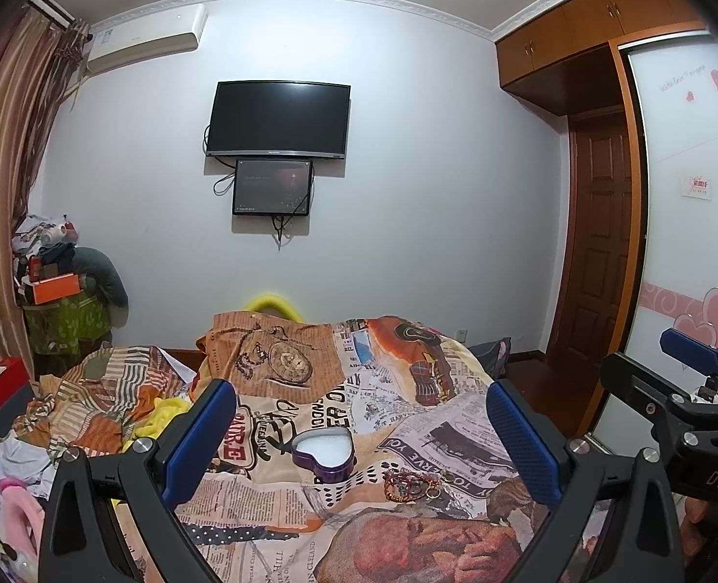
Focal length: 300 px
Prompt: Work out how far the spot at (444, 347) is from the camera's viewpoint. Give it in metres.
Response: Looks like 0.88 m.

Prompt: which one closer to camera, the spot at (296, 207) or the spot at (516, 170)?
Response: Pretty sure it's the spot at (296, 207).

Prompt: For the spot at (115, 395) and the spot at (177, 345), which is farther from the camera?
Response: It's the spot at (177, 345).

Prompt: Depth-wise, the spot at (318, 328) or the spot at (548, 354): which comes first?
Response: The spot at (318, 328), it seems.

